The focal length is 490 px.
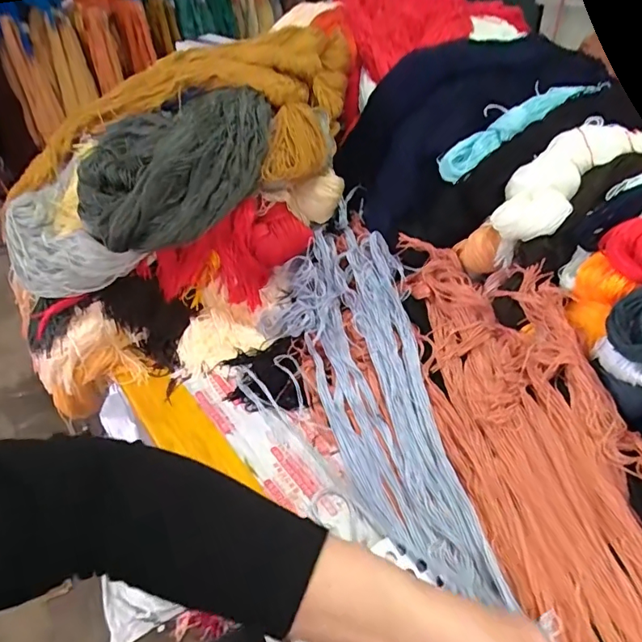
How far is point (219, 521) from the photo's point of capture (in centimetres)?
35.8

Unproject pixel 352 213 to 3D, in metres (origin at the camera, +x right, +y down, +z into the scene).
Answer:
(0.047, -0.157, 0.718)

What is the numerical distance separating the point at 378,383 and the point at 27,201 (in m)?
0.47

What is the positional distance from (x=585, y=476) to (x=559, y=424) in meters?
0.05

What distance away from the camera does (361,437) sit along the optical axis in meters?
0.52

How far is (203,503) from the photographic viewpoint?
34.5 cm

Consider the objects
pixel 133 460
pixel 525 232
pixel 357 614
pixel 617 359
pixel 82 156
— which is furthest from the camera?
pixel 82 156

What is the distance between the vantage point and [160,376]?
0.62 meters

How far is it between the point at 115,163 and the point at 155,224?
82mm

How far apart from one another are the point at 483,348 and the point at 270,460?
0.842 ft

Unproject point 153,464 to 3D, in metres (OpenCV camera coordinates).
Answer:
(-0.114, 0.098, 0.335)

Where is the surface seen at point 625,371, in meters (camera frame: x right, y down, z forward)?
(0.274, 0.045, 0.443)

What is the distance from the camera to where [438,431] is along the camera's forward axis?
0.49 m

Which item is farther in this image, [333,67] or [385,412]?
[333,67]

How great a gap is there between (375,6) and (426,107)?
0.26 meters

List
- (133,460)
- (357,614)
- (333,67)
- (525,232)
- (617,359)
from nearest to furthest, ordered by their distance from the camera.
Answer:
(357,614), (133,460), (617,359), (525,232), (333,67)

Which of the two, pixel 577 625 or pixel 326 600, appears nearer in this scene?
pixel 326 600

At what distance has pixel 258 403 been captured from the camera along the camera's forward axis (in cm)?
58.1

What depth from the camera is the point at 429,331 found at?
0.55 metres

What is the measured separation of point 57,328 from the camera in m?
0.59

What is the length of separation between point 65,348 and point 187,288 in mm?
163

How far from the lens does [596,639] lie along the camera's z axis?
345 millimetres

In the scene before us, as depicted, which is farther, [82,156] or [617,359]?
[82,156]
